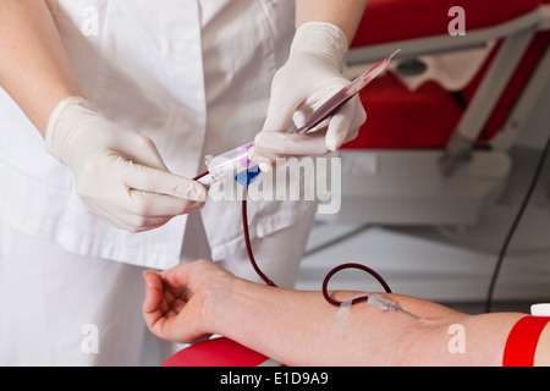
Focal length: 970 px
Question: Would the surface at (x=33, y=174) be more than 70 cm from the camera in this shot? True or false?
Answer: True

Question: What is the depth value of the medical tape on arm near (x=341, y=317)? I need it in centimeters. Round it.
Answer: Approximately 96 cm

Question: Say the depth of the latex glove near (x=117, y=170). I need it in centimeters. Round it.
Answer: Approximately 98 cm

